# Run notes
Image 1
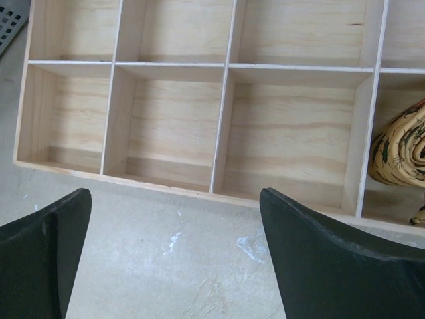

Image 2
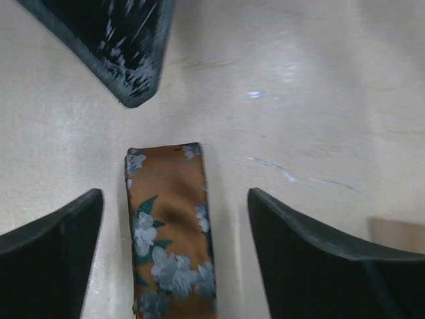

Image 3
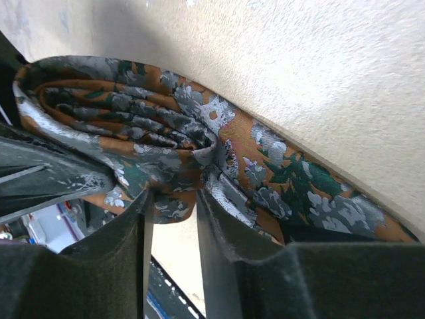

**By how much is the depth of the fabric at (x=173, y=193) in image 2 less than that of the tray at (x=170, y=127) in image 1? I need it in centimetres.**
17 centimeters.

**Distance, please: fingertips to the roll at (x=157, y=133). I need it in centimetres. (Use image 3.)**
~3 centimeters.

